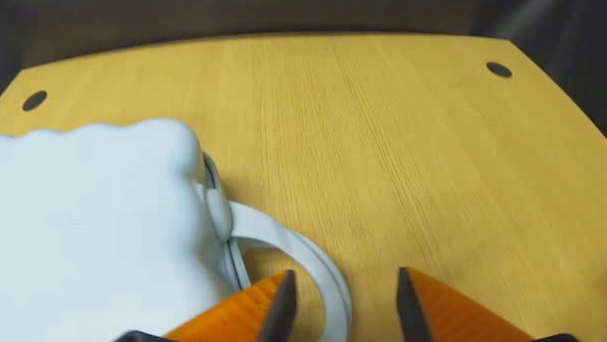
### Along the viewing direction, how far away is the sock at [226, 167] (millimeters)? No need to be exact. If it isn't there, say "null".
null

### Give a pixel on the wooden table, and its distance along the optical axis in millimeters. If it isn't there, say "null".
[411, 160], 345 mm

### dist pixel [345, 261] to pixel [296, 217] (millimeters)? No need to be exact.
64 mm

